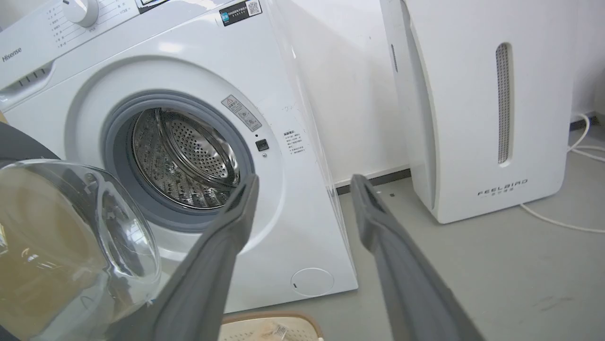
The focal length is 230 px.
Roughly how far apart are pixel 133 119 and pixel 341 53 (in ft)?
2.247

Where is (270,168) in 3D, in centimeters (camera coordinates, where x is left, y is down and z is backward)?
(6.7, 0.2, -50.4)

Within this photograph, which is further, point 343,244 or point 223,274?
point 343,244

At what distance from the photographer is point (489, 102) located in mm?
548

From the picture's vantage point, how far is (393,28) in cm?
58.4

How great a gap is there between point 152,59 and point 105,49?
84 millimetres

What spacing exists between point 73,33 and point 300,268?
0.682 metres

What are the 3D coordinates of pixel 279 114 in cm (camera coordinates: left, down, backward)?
(4.1, -9.8, -43.3)

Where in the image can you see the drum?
(189, 156)

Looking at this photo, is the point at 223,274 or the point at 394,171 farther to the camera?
the point at 394,171

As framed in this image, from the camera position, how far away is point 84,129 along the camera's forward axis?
486 millimetres

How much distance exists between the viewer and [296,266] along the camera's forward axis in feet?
1.986

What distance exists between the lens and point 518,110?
1.809 feet

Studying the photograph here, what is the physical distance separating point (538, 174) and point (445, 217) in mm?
275

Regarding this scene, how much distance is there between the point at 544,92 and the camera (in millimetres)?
526

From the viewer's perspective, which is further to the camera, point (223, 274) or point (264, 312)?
point (264, 312)

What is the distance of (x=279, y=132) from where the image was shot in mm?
447

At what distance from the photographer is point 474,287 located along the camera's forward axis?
0.558 meters
